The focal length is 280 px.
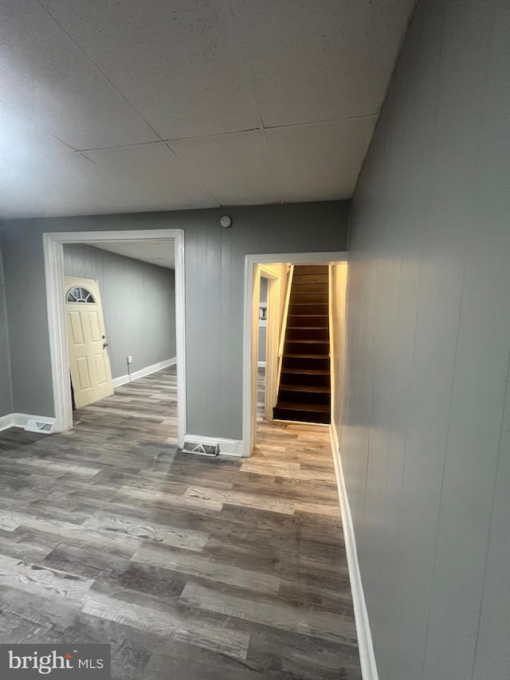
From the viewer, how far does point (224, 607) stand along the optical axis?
1342mm

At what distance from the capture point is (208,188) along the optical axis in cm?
211

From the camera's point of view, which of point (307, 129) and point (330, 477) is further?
point (330, 477)

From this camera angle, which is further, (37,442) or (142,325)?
(142,325)

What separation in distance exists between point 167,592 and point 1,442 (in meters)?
2.73

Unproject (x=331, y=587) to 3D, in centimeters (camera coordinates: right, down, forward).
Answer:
(40, 130, 145)

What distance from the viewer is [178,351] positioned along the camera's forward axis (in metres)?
2.78

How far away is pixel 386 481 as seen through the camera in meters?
0.96

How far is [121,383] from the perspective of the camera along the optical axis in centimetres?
515

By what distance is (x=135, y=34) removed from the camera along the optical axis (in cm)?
93

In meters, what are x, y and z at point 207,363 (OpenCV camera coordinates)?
(-0.47, 0.23, 2.73)

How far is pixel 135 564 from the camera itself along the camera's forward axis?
1560 millimetres

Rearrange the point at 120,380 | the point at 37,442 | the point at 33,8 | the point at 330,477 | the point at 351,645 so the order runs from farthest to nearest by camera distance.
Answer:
the point at 120,380, the point at 37,442, the point at 330,477, the point at 351,645, the point at 33,8

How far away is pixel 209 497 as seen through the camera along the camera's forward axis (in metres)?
2.13

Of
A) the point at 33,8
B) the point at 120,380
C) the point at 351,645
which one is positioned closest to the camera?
the point at 33,8

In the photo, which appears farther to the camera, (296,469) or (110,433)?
(110,433)

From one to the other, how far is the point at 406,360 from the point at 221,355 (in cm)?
203

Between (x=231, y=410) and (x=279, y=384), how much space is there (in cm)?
139

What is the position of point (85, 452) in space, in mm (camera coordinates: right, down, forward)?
(-1704, 1131, 2768)

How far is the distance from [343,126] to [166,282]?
5.75 m

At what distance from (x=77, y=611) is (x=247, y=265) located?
244cm

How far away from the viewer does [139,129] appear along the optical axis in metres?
1.41

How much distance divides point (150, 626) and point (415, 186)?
6.63 feet
